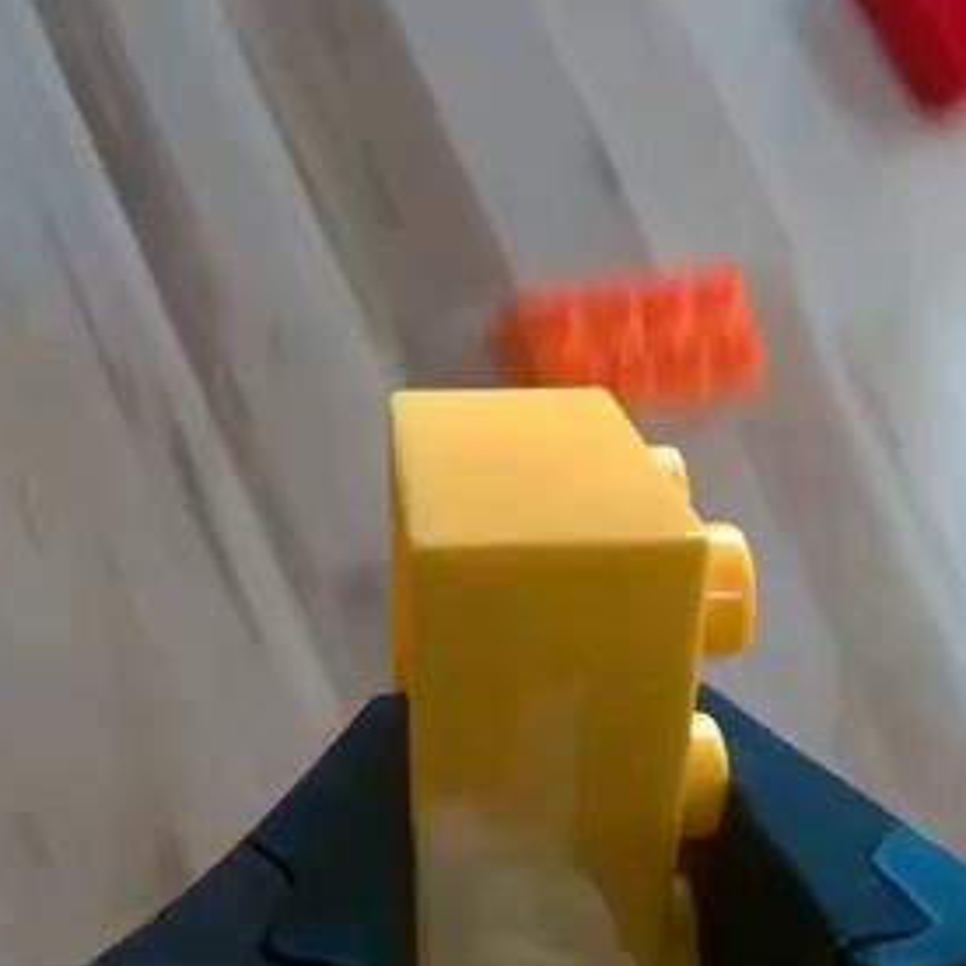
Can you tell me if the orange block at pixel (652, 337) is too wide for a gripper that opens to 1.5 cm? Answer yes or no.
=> yes
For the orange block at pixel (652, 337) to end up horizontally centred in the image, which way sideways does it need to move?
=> left
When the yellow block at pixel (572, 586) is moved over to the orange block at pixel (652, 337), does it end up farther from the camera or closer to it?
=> farther
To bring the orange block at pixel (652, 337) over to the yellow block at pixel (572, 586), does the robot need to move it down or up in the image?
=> down
